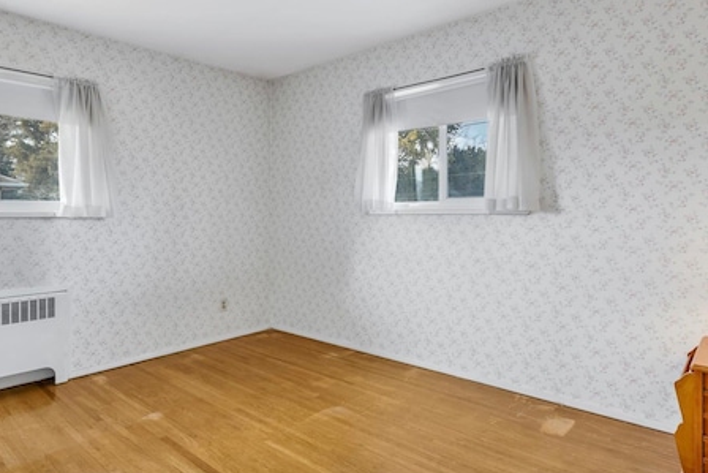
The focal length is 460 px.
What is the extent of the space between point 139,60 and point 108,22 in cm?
49

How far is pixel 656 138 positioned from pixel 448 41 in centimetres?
154

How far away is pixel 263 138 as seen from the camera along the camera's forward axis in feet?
15.4

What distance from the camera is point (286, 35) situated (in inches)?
139

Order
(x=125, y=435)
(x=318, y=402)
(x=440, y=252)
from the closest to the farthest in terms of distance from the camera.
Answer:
1. (x=125, y=435)
2. (x=318, y=402)
3. (x=440, y=252)

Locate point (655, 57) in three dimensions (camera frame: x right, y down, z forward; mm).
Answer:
(1672, -1003, 2690)

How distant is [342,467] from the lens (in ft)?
7.36

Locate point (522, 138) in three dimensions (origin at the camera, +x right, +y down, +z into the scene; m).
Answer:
(1.07, -0.64, 3.05)

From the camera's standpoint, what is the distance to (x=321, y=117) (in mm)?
4337

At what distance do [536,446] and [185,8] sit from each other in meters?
3.39

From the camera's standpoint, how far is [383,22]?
134 inches

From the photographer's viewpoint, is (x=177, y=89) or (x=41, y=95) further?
(x=177, y=89)

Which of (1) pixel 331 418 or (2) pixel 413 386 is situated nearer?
(1) pixel 331 418

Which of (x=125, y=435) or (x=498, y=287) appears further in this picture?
(x=498, y=287)

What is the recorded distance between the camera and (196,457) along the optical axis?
2.27 meters

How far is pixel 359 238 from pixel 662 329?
222 centimetres

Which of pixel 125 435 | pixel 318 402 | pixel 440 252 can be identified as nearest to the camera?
pixel 125 435

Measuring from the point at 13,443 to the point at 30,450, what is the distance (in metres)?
0.14

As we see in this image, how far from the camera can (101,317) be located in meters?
3.48

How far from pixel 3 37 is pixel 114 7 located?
779mm

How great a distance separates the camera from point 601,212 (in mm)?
2895

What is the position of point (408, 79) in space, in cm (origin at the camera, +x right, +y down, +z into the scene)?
(42, -125, 369)

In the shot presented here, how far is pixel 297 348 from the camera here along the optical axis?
414cm
